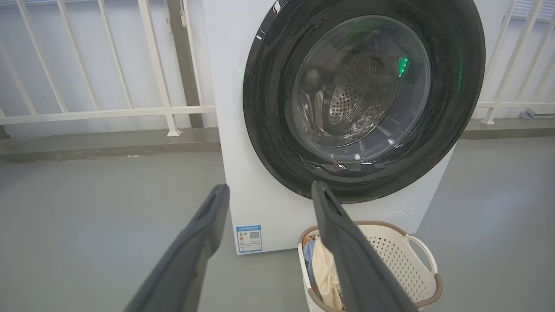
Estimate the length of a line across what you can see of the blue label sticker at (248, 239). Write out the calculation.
True size ≈ 6.0 cm
Opposite edges: (237, 240), (261, 238)
Size in the image = sqrt((261 - 237)^2 + (240 - 238)^2) = 24 px
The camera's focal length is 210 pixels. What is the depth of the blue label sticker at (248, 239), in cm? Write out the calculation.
Distance from the camera = focal length * true size / size in the image = 210 * 6.0 / 24 = 52.5 cm
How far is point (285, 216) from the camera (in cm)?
52.8
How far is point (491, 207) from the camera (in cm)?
75.5
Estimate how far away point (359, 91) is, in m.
0.45
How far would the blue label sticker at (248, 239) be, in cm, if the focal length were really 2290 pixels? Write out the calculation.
Distance from the camera = focal length * true size / size in the image = 2290 * 6.0 / 24 = 572.5 cm
